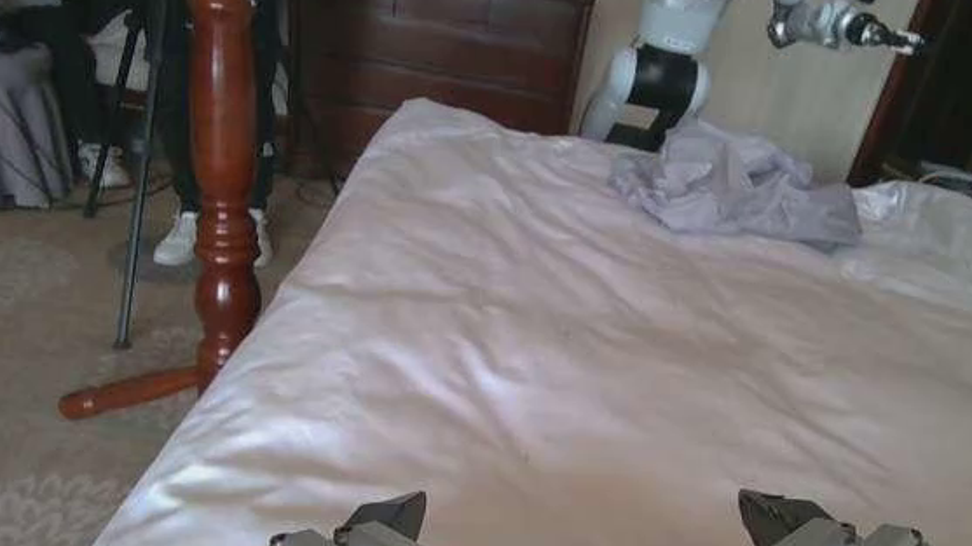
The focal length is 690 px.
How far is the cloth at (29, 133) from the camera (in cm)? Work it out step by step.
True size ≈ 47.1 cm
Opposite edges: (29, 47), (29, 206)
Size in pixels = 206 − 47 = 159 px
Depth = focal length × true size / size in pixels = 690 × 47.1 / 159 = 204.4 cm
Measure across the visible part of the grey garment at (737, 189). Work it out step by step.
True size ≈ 43.4 cm
Opposite edges: (619, 158), (857, 221)
Size in pixels = √((857 − 619)² + (221 − 158)²) = 246 px
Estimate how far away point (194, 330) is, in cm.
170.0
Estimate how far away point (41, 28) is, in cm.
222.0
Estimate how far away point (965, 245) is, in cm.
129.4
